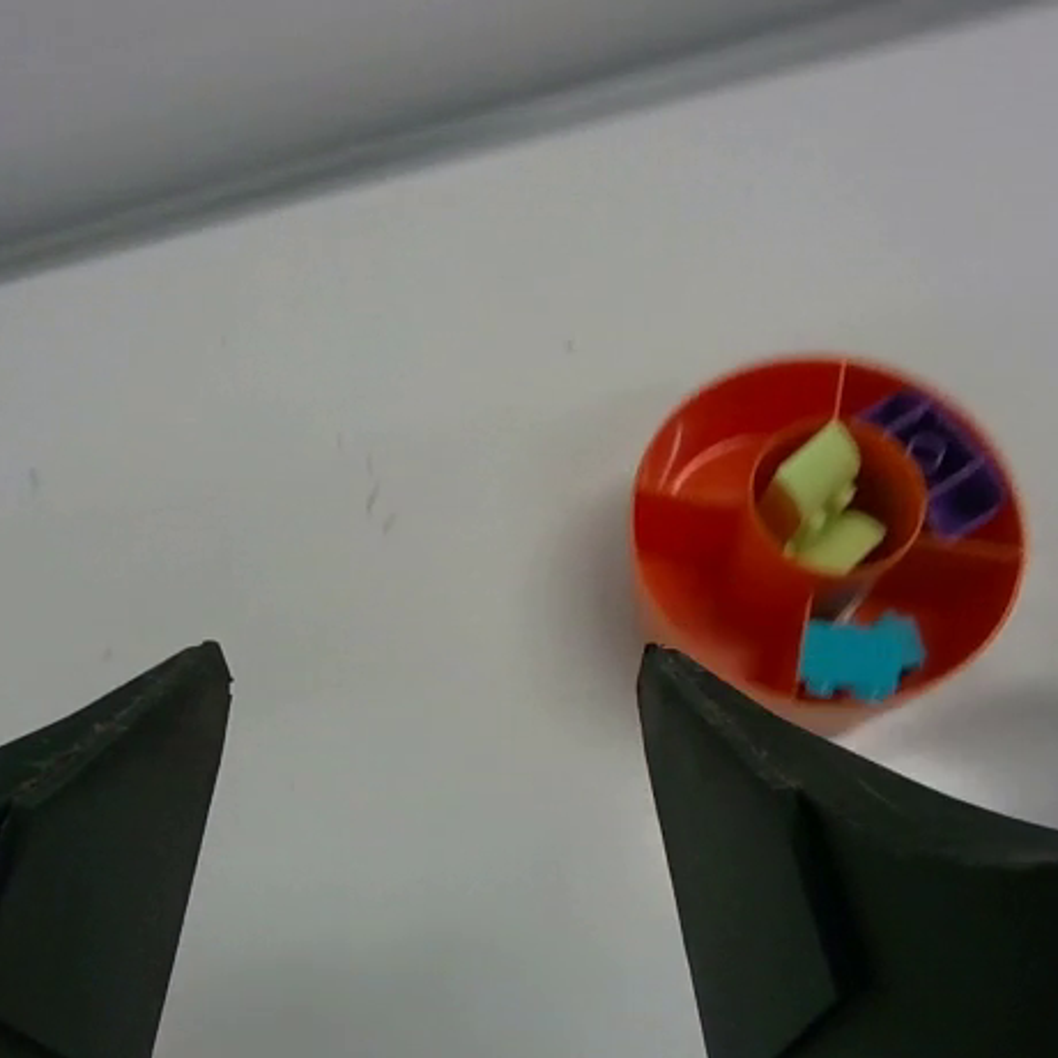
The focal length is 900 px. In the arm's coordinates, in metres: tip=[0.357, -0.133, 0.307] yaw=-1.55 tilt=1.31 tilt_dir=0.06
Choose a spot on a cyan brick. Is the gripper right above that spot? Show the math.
Cyan brick: pixel (861, 656)
Going straight down, the gripper lands at: (532, 863)
Error right in the picture ≈ 0.121 m
Error up in the picture ≈ 0.050 m
Picture right, in the arm's axes = (cos(yaw), sin(yaw)) = (cos(-1.55), sin(-1.55)) = (0.021, -1.000)
Picture up, in the arm's axes = (-sin(yaw), cos(yaw)) = (1.000, 0.021)
Move = error right * picture right + error up * picture up = 0.121 * (0.021, -1.000) + 0.050 * (1.000, 0.021) = (0.053, -0.120) m
New position = tip + move = (0.357, -0.133) + (0.053, -0.120) = (0.410, -0.253) m
Length of the move = sqrt(0.053^2 + (-0.120)^2) = 0.131 m
Lined up (within 0.02 m)? 0.131 >= 0.02, so no
